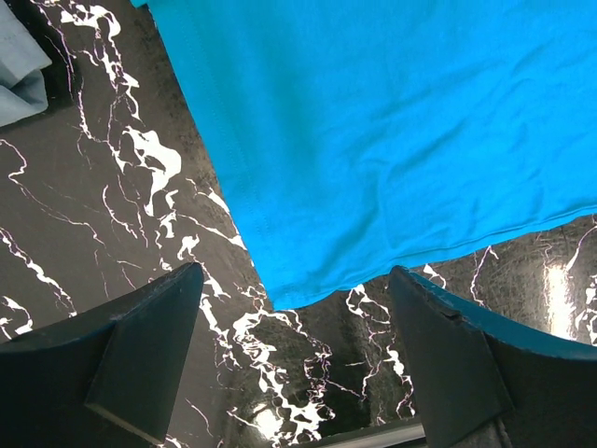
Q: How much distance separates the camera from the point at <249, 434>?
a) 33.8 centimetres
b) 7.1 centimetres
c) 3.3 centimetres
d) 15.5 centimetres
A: a) 33.8 centimetres
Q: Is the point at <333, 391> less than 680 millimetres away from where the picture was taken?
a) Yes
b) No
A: a) Yes
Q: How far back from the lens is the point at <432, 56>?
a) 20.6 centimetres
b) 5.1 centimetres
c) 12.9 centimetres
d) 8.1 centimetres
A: a) 20.6 centimetres
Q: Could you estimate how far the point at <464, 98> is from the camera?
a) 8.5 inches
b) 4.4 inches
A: a) 8.5 inches
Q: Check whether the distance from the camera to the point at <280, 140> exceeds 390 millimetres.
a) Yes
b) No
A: b) No
